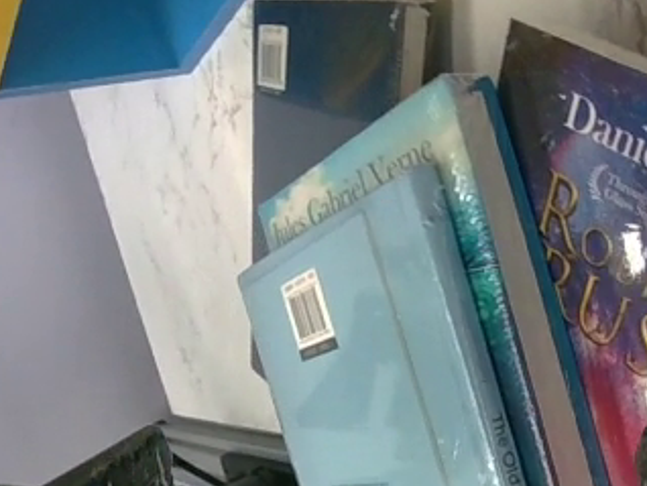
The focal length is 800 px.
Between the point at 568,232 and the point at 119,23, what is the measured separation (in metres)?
0.407

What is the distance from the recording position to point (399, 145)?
27.0cm

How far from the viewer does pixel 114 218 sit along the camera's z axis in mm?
831

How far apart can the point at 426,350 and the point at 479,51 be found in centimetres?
14.7

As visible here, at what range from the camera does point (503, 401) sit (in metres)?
0.245

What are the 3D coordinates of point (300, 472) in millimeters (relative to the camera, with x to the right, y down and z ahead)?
(-10, 103, 351)

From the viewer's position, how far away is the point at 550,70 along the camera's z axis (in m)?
0.241

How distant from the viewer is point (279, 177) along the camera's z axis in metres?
0.439

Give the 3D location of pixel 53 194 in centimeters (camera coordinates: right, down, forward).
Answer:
(-28.5, -5.0, 89.3)

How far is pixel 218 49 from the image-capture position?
0.546m

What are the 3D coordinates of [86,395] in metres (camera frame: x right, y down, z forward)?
(-0.255, 0.167, 0.880)

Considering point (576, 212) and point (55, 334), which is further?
point (55, 334)

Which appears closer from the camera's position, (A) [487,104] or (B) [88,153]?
(A) [487,104]

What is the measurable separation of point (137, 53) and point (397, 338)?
0.369 metres

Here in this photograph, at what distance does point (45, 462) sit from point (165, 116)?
423 mm

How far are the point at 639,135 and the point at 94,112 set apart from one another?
2.142ft

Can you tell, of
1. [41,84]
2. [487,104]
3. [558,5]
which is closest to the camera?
[487,104]

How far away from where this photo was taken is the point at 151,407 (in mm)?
913

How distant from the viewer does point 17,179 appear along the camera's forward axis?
2.875ft

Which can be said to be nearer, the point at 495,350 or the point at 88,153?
the point at 495,350

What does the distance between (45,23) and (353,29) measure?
0.853 ft

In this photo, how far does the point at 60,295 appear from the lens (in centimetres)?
88.2

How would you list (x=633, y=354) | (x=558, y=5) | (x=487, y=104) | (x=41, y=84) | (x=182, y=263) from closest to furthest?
(x=633, y=354) < (x=487, y=104) < (x=558, y=5) < (x=41, y=84) < (x=182, y=263)
